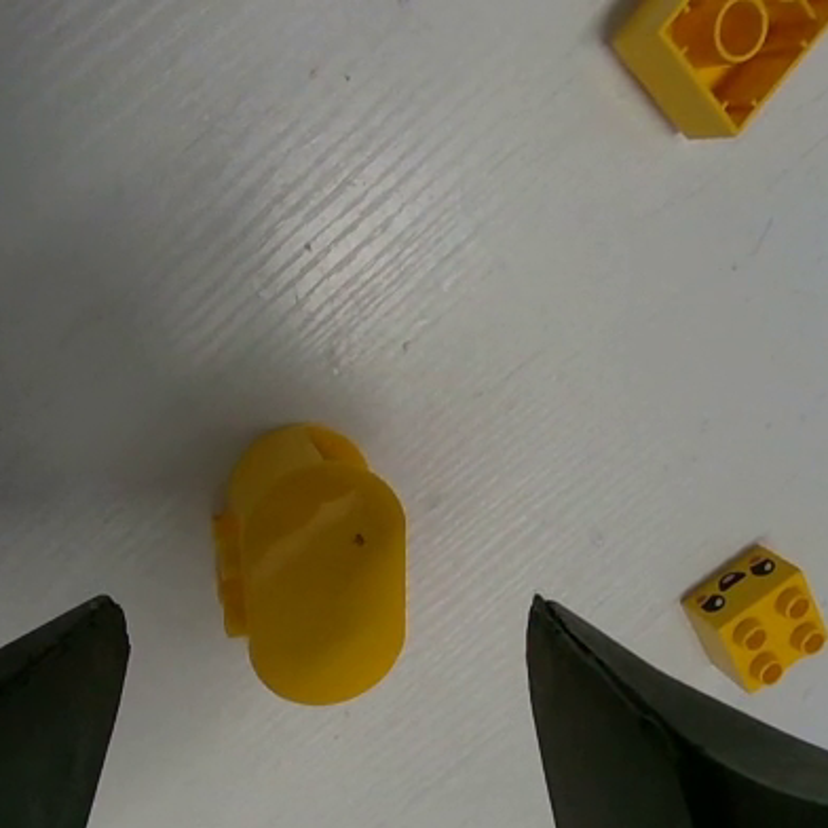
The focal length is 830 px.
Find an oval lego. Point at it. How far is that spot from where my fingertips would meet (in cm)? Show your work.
Where the fingertips would meet: pixel (324, 611), depth ≈ 14.9 cm
Oval lego: pixel (311, 558), depth ≈ 18.8 cm
Forward = object depth − fingertip depth = 18.8 − 14.9 = 3.9 cm
Right of the fingertips ≈ -0.5 cm
Down from the fingertips ≈ -0.8 cm
Distance = √(forward² + right² + down²) = √(3.9² + (-0.5)² + (-0.8)²) = 4.0 cm
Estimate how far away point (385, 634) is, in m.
0.20
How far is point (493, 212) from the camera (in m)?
0.20
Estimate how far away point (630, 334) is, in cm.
22.3
